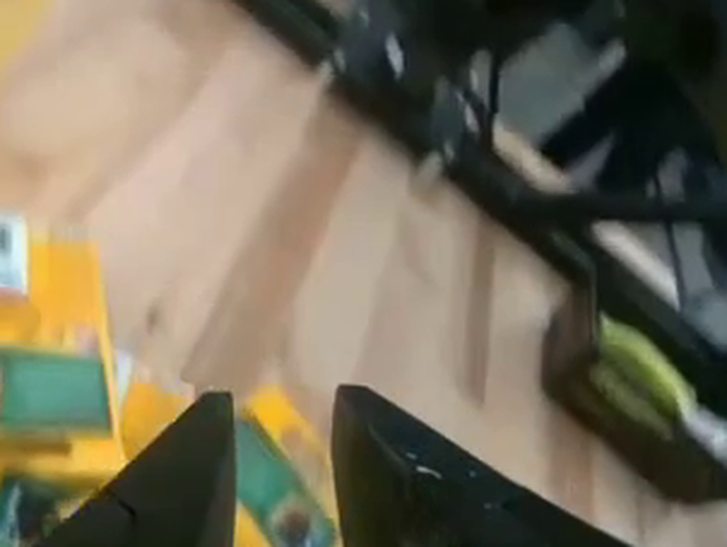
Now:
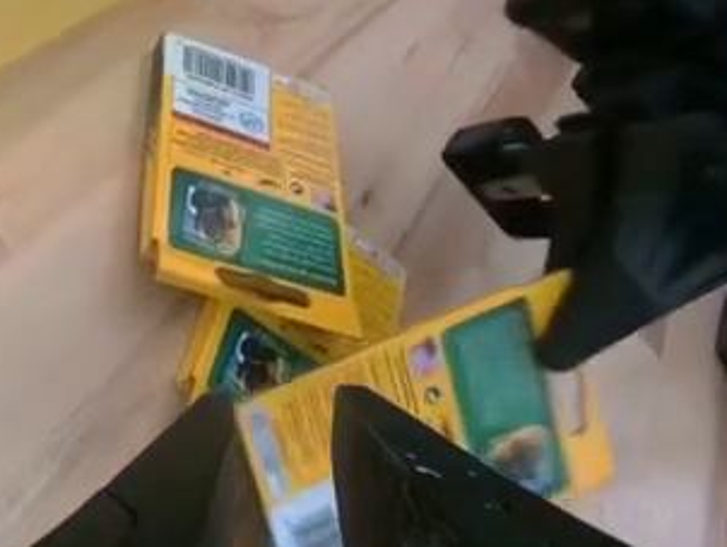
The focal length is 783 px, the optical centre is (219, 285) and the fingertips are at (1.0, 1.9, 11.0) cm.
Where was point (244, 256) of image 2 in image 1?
[3, 417]
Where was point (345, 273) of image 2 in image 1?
[113, 411]
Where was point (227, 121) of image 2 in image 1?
out of view
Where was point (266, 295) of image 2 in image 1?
[27, 452]
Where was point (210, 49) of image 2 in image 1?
out of view
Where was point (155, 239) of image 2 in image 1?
out of view
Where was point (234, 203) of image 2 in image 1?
out of view
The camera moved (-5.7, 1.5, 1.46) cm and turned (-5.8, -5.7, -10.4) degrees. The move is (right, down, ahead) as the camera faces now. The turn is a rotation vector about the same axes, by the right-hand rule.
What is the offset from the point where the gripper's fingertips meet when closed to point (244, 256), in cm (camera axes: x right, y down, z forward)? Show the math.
In image 1: (3, 417)
Lens distortion: small
With the camera's turn undone = (3, 417) rotated by (5.8, 5.7, 10.4) degrees = (74, 302)
Parallax in x = 74 - 244 = -170 px
Pixels from centre = 74 - 219 = -145 px
Depth = (focal length × move right - pixels from centre × move ahead) / parallax = (783 × (-5.7) - (-145) × 1.46) / (-170) = (-4463.1 - (-211.7)) / (-170) = -4251.4 / (-170) = 25.0 cm
Right of the camera = (x - centre x) × depth / focal length = (244 - 219) × 25.0 / 783 = 0.8 cm
Down from the camera = (y - centre y) × depth / focal length = (256 - 285) × 25.0 / 783 = -0.9 cm
Offset = (right, down, depth) - fingertips = (0.8, -0.9, 25.0) - (1.0, 1.9, 11.0) = (-0.2, -2.8, 14.0) cm
Between the fingers? no
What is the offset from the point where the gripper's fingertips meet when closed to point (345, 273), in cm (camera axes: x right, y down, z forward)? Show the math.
In image 1: (113, 411)
Lens distortion: small
With the camera's turn undone = (113, 411) rotated by (5.8, 5.7, 10.4) degrees = (178, 317)
Parallax in x = 178 - 345 = -167 px
Pixels from centre = 178 - 219 = -41 px
Depth = (focal length × move right - pixels from centre × move ahead) / parallax = (783 × (-5.7) - (-41) × 1.46) / (-167) = (-4463.1 - (-59.86)) / (-167) = -4403.24 / (-167) = 26.4 cm
Right of the camera = (x - centre x) × depth / focal length = (345 - 219) × 26.4 / 783 = 4.2 cm
Down from the camera = (y - centre y) × depth / focal length = (273 - 285) × 26.4 / 783 = -0.4 cm
Offset = (right, down, depth) - fingertips = (4.2, -0.4, 26.4) - (1.0, 1.9, 11.0) = (3.2, -2.3, 15.4) cm
Between the fingers? no
